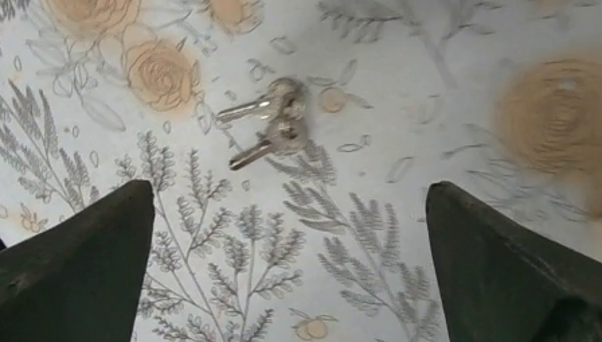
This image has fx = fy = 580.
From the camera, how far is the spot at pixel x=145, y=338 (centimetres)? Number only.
26.9
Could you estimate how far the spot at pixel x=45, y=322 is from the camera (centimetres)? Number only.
8.6
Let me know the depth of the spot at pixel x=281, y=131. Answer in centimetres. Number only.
21.3
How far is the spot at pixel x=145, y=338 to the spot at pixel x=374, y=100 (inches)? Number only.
6.1
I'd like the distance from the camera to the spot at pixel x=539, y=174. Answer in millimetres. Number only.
200
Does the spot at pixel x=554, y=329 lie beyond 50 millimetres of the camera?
yes
